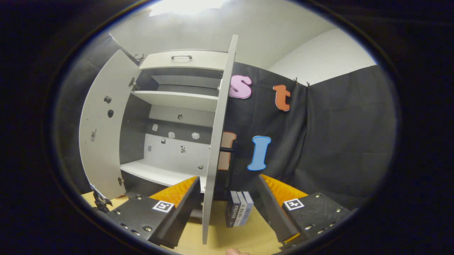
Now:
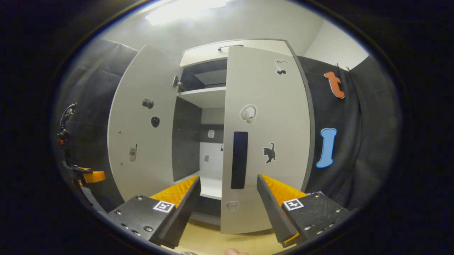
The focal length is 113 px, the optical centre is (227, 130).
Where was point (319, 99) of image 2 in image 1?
[258, 109]
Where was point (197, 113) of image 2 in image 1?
[147, 108]
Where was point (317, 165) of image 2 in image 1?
[249, 167]
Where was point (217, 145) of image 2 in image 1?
[159, 138]
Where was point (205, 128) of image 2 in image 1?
[151, 122]
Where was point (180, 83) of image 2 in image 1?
[134, 83]
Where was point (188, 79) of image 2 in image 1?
[143, 79]
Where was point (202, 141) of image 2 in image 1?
[147, 133]
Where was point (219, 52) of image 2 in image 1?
[172, 60]
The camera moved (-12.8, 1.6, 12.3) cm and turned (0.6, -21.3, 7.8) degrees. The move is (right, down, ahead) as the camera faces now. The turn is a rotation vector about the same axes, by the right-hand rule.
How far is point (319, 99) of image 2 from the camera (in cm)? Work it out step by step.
In image 1: (258, 109)
Lens distortion: too large to triangulate
Estimated depth ≈ 54.2 cm
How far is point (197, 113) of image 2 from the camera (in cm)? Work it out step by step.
In image 1: (147, 108)
Lens distortion: too large to triangulate
Estimated depth ≈ 63.7 cm
